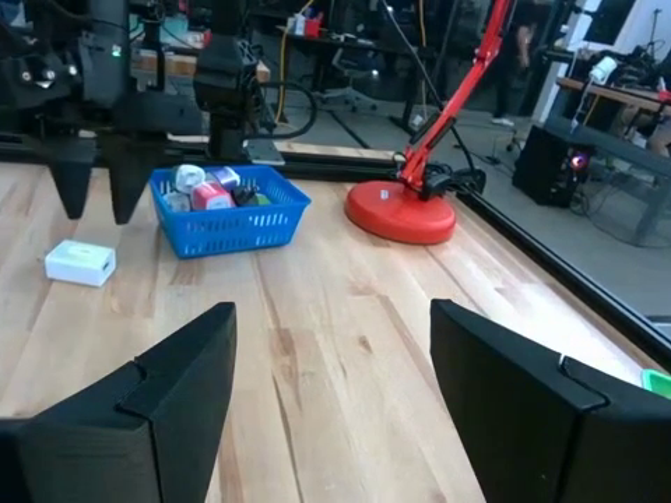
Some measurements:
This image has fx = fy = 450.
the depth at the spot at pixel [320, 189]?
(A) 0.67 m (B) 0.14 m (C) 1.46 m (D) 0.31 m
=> A
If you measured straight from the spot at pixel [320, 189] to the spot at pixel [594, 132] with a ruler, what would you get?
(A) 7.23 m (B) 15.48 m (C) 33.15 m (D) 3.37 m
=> D
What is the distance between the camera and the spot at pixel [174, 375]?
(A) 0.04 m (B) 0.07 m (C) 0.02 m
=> B
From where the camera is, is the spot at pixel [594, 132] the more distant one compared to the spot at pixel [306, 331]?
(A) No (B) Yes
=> B
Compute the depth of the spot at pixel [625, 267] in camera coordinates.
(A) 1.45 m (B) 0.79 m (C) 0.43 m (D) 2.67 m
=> D
